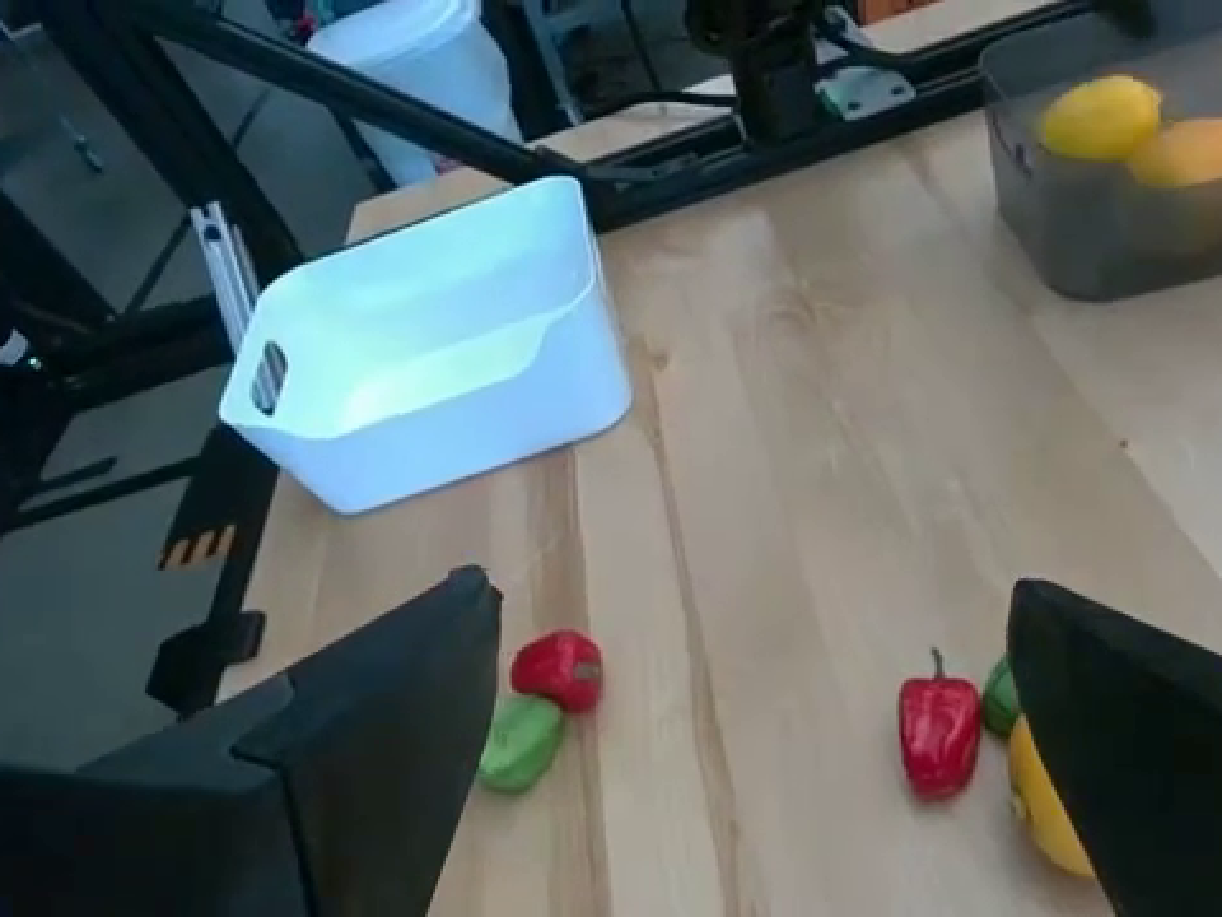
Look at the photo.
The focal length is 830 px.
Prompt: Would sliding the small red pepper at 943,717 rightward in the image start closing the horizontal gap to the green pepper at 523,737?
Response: no

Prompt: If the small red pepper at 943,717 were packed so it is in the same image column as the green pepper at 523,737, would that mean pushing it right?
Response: no

